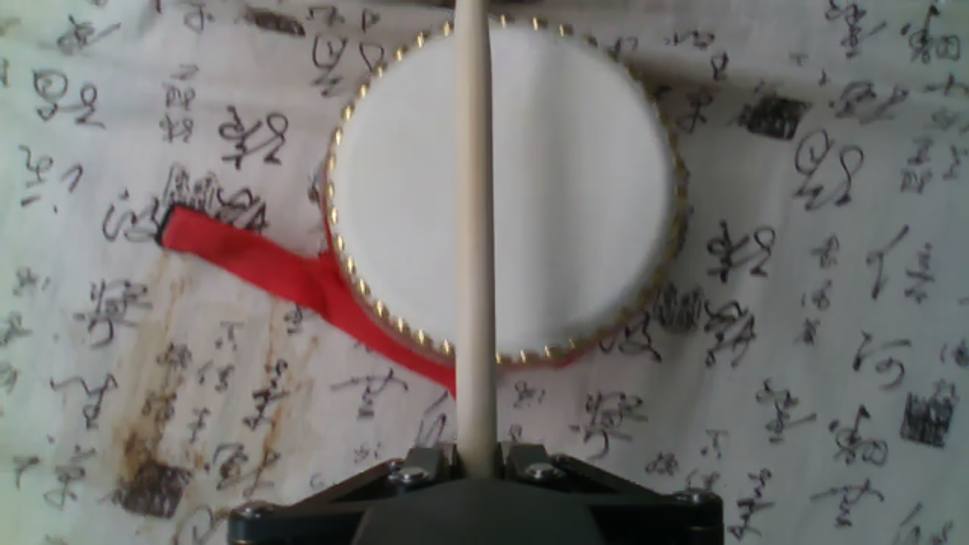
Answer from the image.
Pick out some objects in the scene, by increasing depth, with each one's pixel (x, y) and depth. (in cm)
white drum: [589, 180]; 30.1 cm
red strap: [318, 285]; 39.9 cm

